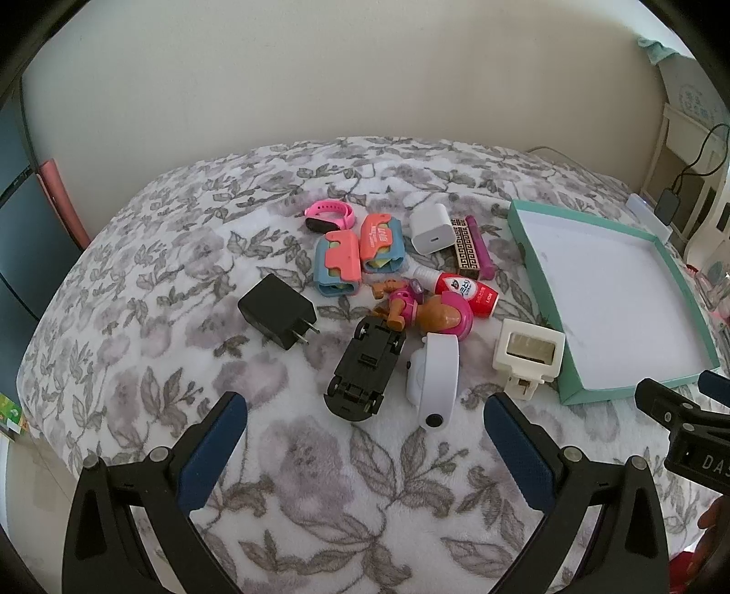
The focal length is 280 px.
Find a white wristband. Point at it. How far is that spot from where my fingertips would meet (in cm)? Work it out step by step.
Where the fingertips would meet: pixel (363, 387), depth ≈ 13.1 cm
White wristband: pixel (431, 379), depth ≈ 14.7 cm
Forward = object depth - fingertip depth = 14.7 - 13.1 = 1.6 cm
Right of the fingertips ≈ 3.7 cm
Down from the fingertips ≈ 0.1 cm
Distance = √(forward² + right² + down²) = √(1.6² + 3.7² + 0.1²) = 4.0 cm
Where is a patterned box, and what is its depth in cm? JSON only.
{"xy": [465, 248], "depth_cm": 25.4}
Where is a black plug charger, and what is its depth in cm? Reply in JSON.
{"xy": [277, 311], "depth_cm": 21.1}
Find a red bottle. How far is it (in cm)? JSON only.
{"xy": [462, 290], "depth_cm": 21.8}
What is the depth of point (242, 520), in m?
0.14
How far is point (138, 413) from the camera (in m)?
0.18
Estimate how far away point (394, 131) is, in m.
0.50
